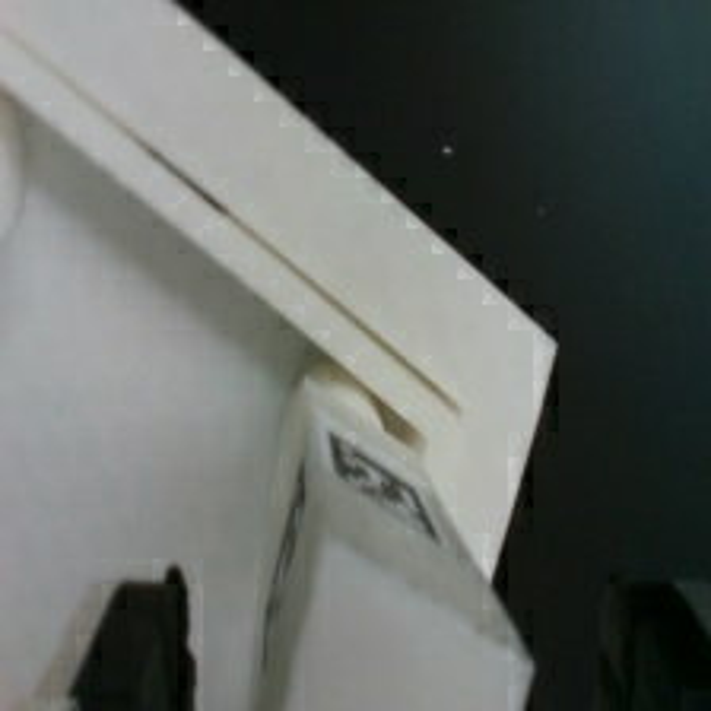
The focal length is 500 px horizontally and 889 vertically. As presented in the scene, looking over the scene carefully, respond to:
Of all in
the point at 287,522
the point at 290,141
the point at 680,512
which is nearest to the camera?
the point at 287,522

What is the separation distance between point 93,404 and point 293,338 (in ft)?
0.19

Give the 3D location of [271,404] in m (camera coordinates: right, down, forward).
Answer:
(-0.027, 0.009, 0.154)

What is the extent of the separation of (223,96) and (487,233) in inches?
3.34

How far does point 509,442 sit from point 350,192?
0.189 ft

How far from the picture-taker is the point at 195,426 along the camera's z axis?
152 mm

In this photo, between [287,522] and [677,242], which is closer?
[287,522]

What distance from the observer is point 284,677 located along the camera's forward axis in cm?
6.6

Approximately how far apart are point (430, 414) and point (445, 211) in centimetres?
4.3

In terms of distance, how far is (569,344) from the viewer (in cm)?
16.7

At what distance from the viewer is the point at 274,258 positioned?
0.411ft

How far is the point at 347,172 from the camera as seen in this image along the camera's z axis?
12.6 centimetres

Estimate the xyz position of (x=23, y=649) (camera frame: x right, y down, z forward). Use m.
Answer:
(-0.102, 0.051, 0.151)

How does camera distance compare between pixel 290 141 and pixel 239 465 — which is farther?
pixel 239 465

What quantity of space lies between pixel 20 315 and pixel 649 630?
159 mm

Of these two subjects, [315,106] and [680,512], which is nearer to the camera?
[315,106]

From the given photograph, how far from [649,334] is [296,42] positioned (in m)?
0.13

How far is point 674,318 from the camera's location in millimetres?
172

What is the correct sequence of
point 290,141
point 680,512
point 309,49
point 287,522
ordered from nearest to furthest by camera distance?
point 287,522
point 290,141
point 309,49
point 680,512

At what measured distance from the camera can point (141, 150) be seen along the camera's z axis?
0.394 ft

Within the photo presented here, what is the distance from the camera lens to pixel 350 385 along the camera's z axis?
132 mm

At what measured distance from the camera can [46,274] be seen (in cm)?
14.4

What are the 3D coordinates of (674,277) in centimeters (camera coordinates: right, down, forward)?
(10.6, -1.4, 17.0)
